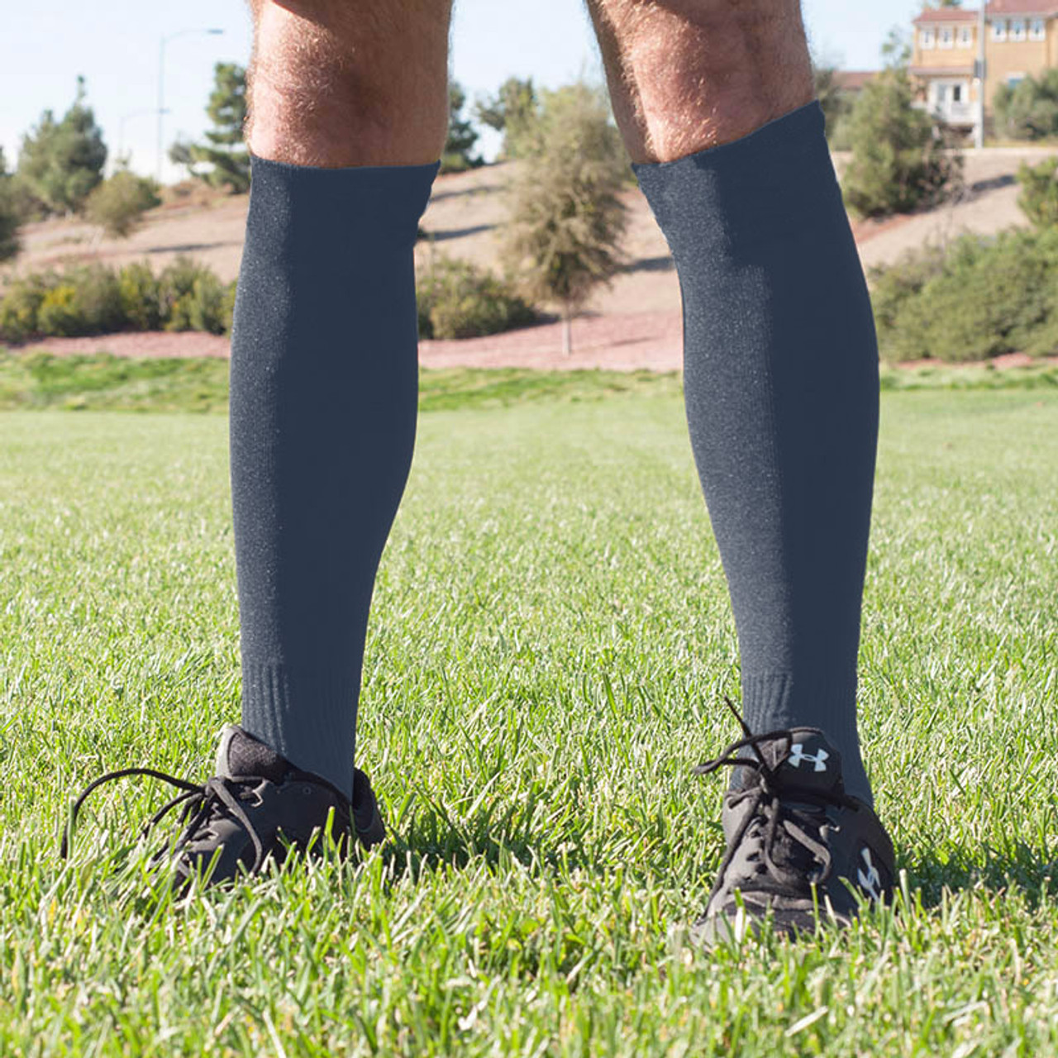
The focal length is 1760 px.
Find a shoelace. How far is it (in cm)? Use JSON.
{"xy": [193, 807], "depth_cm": 108.5}
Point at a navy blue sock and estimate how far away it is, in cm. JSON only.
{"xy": [781, 410], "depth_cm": 105.4}
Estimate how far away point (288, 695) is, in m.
1.091
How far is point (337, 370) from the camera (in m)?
1.086
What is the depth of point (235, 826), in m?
1.063
